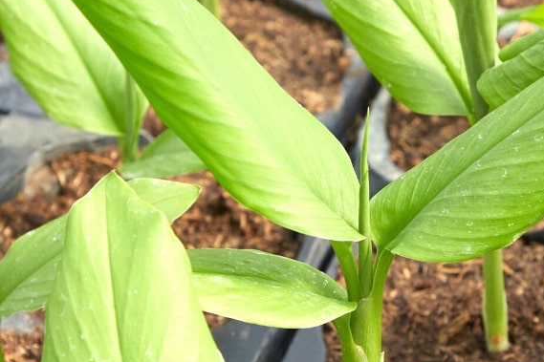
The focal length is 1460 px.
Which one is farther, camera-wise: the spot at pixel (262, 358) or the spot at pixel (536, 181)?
The spot at pixel (262, 358)
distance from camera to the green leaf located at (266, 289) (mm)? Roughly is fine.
380 mm
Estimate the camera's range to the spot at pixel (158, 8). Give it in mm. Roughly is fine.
362 mm
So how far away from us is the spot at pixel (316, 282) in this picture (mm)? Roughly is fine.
410 mm
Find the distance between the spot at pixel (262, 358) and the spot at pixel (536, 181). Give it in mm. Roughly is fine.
201 mm
